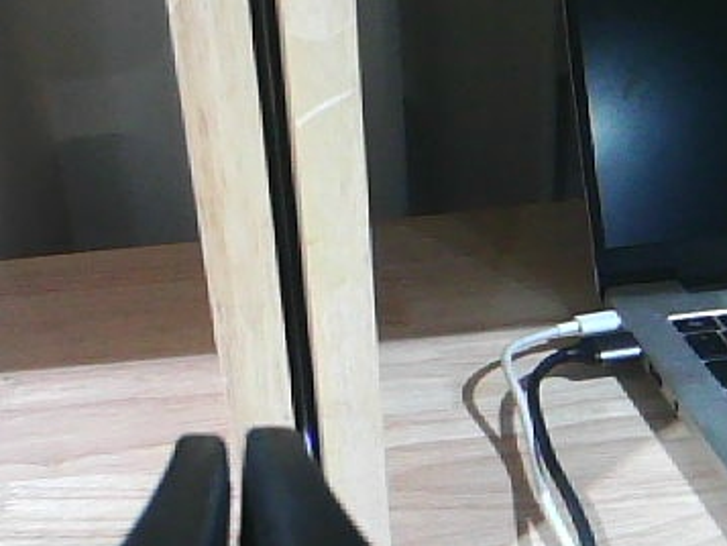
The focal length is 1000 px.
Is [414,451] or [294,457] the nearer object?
[294,457]

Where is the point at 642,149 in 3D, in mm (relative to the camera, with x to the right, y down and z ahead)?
(122, -55, 466)

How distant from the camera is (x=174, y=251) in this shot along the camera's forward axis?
22.53 inches

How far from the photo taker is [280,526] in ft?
0.30

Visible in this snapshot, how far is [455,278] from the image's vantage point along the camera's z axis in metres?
0.52

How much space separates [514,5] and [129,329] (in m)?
0.30

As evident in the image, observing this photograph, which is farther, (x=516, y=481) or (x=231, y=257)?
(x=516, y=481)

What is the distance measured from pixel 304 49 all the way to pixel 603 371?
255 millimetres

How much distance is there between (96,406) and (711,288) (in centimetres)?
27.1

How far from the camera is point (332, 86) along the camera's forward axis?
0.23 metres

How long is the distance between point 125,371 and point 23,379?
0.157 feet

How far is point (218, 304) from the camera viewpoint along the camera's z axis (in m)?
0.25

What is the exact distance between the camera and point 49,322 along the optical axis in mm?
500

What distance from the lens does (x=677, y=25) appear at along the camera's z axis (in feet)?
1.52

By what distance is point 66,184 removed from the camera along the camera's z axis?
641 mm

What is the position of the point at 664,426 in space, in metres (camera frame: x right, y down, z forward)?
(0.112, 0.058, 0.402)

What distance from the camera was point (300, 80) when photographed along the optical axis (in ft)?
0.75

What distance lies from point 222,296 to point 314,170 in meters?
0.04

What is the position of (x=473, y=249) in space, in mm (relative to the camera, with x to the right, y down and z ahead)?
(57, -12, 542)

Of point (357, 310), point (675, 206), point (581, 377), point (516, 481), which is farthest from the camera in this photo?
point (675, 206)

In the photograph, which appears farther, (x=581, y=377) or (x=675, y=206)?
(x=675, y=206)

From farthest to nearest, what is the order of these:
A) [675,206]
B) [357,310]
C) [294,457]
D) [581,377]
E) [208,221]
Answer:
[675,206] → [581,377] → [357,310] → [208,221] → [294,457]

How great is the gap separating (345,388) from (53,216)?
1.404 ft
